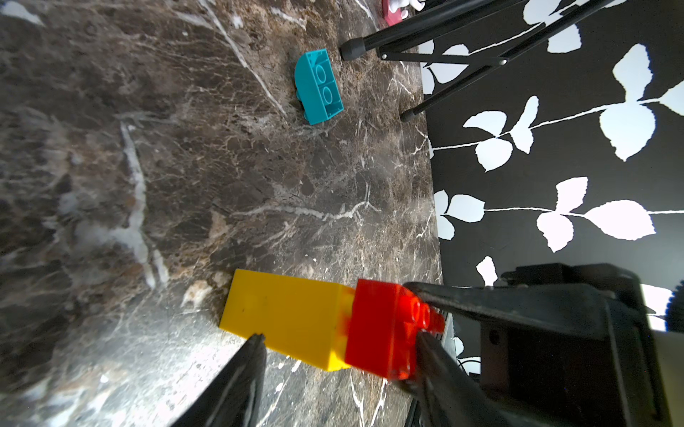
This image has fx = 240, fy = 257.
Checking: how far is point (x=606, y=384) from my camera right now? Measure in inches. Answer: 3.8 in.
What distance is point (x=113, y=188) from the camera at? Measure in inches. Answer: 4.0 in.
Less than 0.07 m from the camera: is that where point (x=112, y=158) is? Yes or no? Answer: No.
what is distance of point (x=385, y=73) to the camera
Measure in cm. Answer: 38.8 cm.
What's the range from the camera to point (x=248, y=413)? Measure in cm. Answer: 8.1 cm.
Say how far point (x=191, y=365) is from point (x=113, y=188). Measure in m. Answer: 0.089 m.
